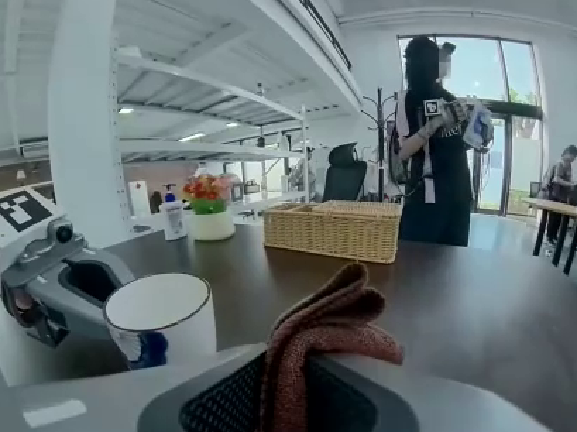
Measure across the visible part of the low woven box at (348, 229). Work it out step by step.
Real size: about 28.8 cm
Endpoints: (266, 223), (397, 234)
Apparent size = sqrt((397 - 266)^2 + (234 - 223)^2) = 131 px
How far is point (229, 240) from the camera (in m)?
0.580
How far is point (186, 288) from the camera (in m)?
0.161
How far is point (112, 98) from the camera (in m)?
0.616
